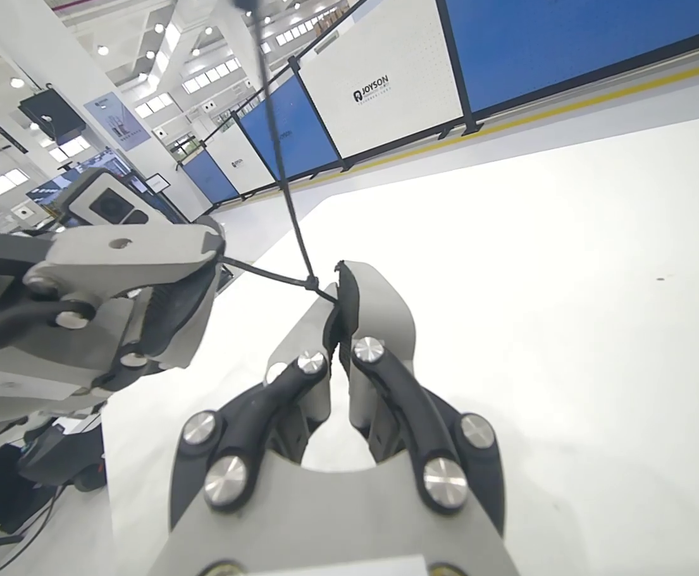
Which is the far one, the poster at 120,121 or the spot at pixel 486,37?
poster at 120,121
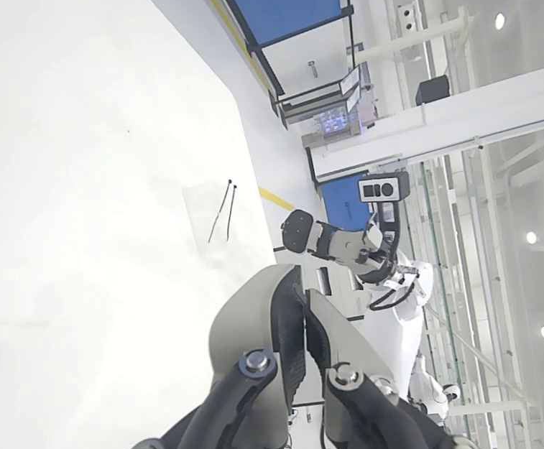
Which is the far one, the spot at pixel 29,30 or the spot at pixel 403,435?
spot at pixel 29,30
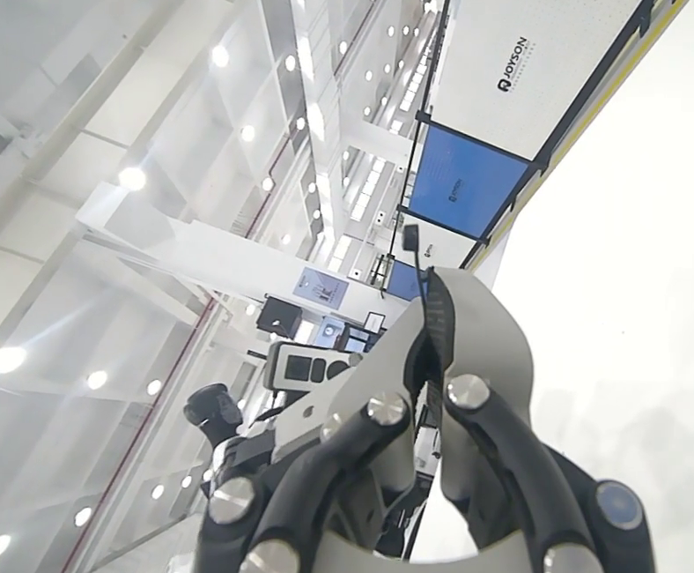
Which is the far one, the spot at pixel 201,204 or the spot at pixel 158,100?
spot at pixel 201,204
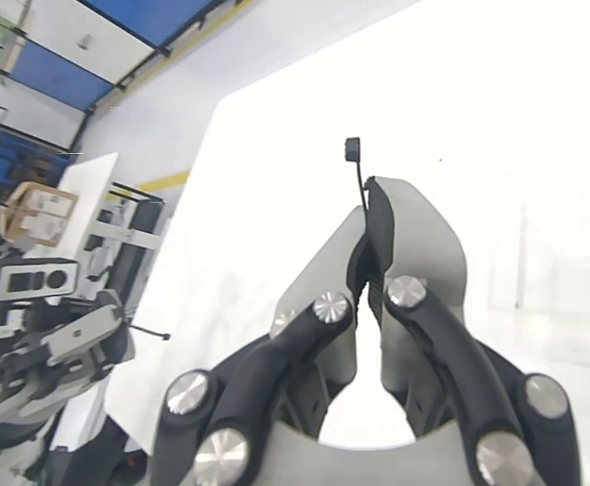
Which is the far one, the spot at pixel 482,259 or the spot at pixel 101,264?
spot at pixel 101,264
